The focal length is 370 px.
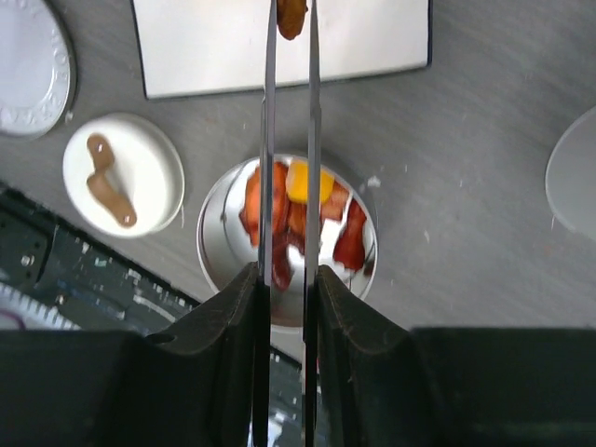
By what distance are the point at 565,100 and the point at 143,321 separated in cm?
42.2

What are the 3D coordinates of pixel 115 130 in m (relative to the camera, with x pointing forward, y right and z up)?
(0.301, -0.146, 0.080)

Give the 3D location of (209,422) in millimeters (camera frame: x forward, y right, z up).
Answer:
(64, -15, -34)

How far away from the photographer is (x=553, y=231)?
0.943ft

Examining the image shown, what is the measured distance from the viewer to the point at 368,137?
29.0 centimetres

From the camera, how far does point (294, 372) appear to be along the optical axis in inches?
14.78

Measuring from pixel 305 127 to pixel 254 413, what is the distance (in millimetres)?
230

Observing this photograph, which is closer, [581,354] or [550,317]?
[581,354]

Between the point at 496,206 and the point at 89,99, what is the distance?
1.168 ft

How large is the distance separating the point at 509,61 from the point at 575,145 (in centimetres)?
7.8

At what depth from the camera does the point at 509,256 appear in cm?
30.0

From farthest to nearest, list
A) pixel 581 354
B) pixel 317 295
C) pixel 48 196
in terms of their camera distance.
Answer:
pixel 48 196
pixel 317 295
pixel 581 354

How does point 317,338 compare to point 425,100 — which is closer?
point 317,338

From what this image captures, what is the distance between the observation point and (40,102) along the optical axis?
328mm

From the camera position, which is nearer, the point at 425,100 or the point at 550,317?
the point at 425,100

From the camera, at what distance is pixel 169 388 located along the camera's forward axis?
4.8cm

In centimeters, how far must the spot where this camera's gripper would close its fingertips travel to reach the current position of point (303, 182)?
12.7

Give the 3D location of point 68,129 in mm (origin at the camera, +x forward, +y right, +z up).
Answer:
(332, -206, 90)

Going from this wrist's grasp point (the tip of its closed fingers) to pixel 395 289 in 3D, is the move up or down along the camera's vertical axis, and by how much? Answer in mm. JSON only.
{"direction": "down", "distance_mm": 37}

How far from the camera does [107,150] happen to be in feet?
0.996

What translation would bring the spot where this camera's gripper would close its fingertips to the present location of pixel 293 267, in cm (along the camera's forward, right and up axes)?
(18.1, 0.3, -1.8)

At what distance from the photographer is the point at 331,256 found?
1.006 feet

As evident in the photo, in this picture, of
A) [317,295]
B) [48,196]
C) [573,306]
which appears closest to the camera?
[317,295]

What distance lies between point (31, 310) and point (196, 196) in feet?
0.832

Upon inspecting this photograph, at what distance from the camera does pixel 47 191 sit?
1.174 ft

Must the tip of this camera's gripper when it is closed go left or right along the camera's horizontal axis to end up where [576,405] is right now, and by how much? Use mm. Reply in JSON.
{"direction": "right", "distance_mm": 26}
